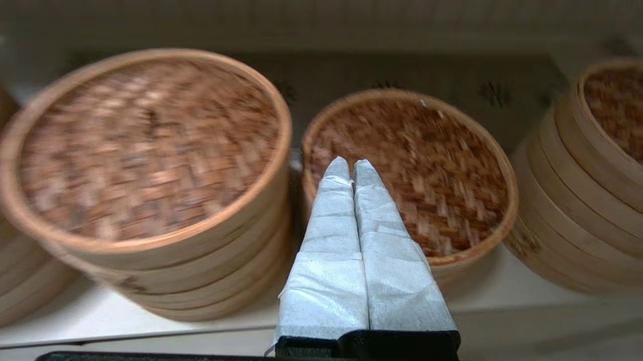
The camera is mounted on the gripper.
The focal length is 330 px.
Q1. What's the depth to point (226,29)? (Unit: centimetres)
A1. 73.8

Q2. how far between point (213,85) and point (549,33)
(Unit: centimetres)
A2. 88.5

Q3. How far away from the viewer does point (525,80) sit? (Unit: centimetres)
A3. 75.1

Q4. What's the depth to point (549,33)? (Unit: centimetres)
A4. 82.4

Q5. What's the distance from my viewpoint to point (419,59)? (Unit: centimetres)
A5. 75.8

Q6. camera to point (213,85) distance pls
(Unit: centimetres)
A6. 36.0

